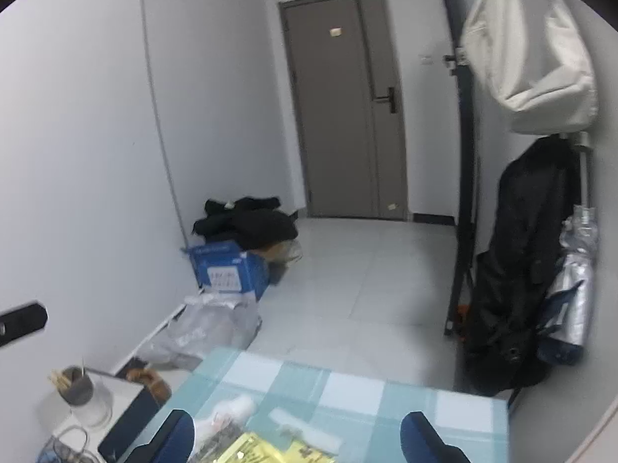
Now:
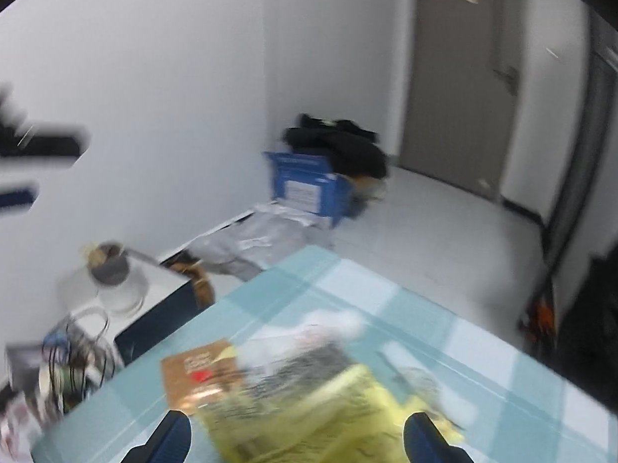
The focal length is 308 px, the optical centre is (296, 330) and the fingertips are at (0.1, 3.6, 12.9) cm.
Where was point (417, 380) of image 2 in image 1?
[293, 432]
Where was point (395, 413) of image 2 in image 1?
[280, 456]
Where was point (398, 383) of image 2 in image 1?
[285, 435]
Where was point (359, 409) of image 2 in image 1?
[251, 460]
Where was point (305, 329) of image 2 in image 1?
[214, 417]
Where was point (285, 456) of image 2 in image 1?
out of view
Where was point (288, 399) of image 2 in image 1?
out of view
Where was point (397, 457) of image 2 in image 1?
out of view
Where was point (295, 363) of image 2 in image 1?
[210, 441]
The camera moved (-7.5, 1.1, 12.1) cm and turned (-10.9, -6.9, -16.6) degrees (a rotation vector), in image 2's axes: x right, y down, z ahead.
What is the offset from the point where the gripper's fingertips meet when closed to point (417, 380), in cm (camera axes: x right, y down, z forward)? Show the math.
In image 1: (293, 432)
Lens distortion: too large to triangulate
Depth ≈ 21.6 cm
Right of the camera ≈ 9.1 cm
Down from the camera ≈ 3.8 cm
From the fingertips = (right, down, depth) - fingertips = (9.1, 3.8, 21.6) - (0.1, 3.6, 12.9) = (9.0, 0.2, 8.7) cm
Between the fingers? no
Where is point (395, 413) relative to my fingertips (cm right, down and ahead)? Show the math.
In image 1: (280, 456)
Lens distortion: too large to triangulate
Depth ≈ 19.9 cm
Right of the camera ≈ 6.9 cm
Down from the camera ≈ 5.7 cm
From the fingertips = (right, down, depth) - fingertips = (6.9, 5.7, 19.9) - (0.1, 3.6, 12.9) = (6.8, 2.1, 7.0) cm
Between the fingers? no
